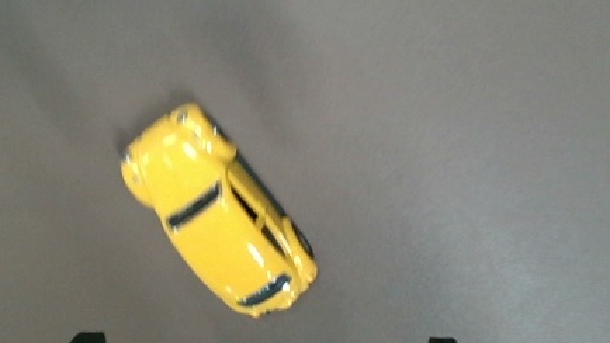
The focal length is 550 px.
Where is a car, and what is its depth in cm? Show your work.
Position in the image: (183, 169)
Edge pixels: (150, 127), (290, 305)
Size in the image = sqrt((290 - 150)^2 + (305 - 127)^2) = 226 px
True size ≈ 10.5 cm
Depth = focal length * true size / size in the image = 550 * 10.5 / 226 = 25.6 cm
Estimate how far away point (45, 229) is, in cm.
26.6
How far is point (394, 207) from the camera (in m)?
0.264
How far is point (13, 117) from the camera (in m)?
0.252
